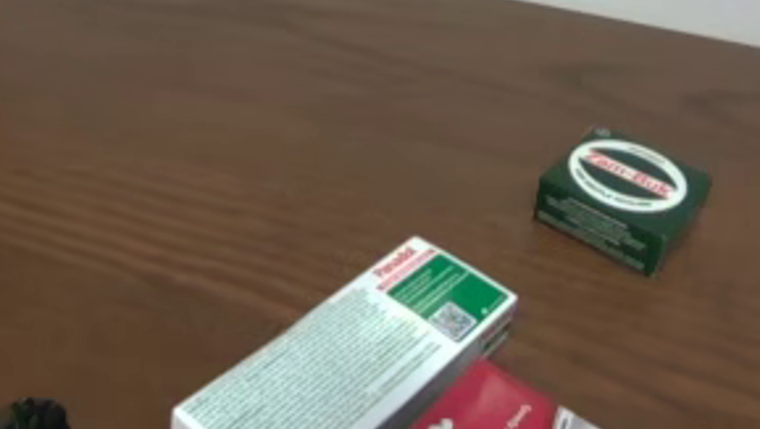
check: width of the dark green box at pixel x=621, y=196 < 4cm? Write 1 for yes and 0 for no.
0
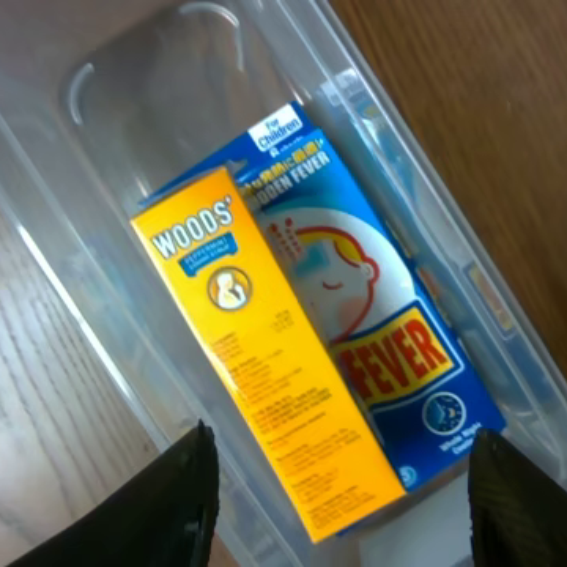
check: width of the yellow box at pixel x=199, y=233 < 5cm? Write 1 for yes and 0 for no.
1
